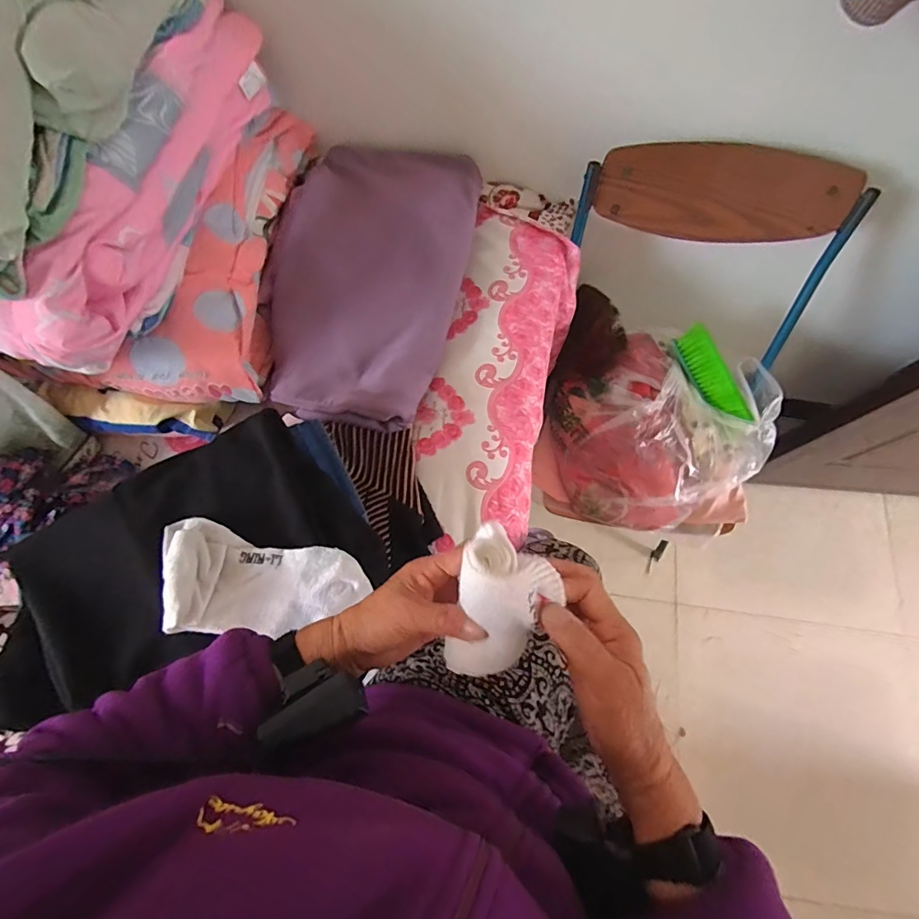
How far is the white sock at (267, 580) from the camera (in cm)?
47.5
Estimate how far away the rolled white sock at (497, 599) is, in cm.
32.3
